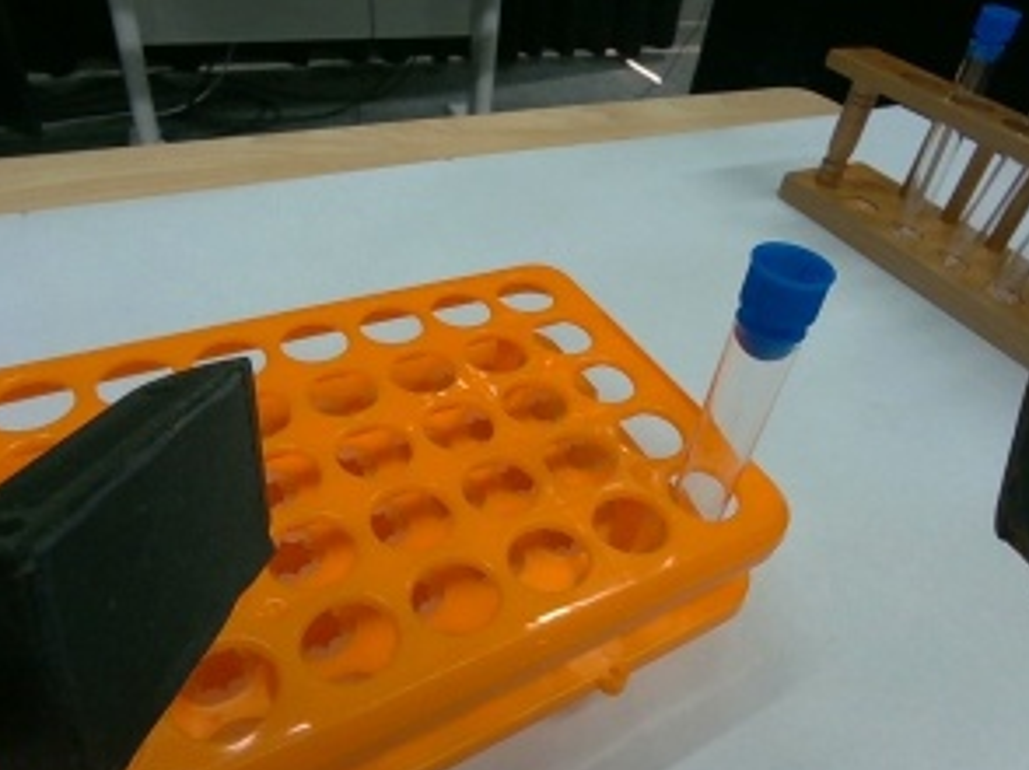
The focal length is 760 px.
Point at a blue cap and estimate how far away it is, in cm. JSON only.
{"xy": [789, 278], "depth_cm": 14.2}
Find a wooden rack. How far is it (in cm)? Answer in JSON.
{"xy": [841, 194], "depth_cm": 42.4}
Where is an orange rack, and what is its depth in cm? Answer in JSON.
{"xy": [495, 565], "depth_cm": 16.2}
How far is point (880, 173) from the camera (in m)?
0.456
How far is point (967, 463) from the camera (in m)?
0.286
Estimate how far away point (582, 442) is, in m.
0.198
